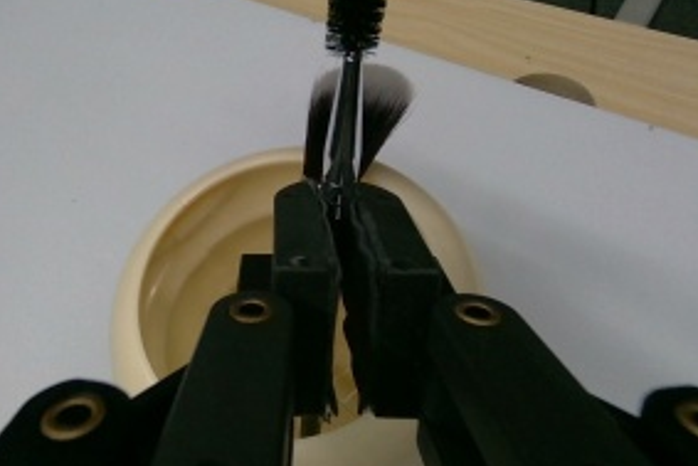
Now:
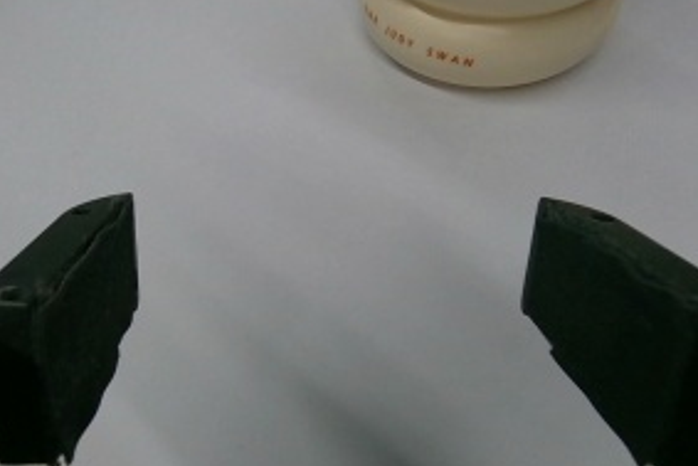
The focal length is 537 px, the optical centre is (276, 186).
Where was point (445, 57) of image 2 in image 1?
out of view
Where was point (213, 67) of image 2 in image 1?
hidden
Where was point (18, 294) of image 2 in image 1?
on the gripper
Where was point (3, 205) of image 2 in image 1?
out of view
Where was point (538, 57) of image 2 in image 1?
out of view
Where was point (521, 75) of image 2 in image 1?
out of view
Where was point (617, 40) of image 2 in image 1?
hidden
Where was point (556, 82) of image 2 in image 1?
out of view
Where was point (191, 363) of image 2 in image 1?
out of view
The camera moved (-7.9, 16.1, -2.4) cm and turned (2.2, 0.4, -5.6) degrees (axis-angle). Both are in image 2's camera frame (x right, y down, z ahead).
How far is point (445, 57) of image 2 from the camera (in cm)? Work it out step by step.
In image 1: out of view, so can't triangulate
Depth ~ 19.7 cm
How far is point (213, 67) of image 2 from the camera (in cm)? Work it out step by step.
In image 1: hidden, so can't triangulate
Depth ~ 24.1 cm
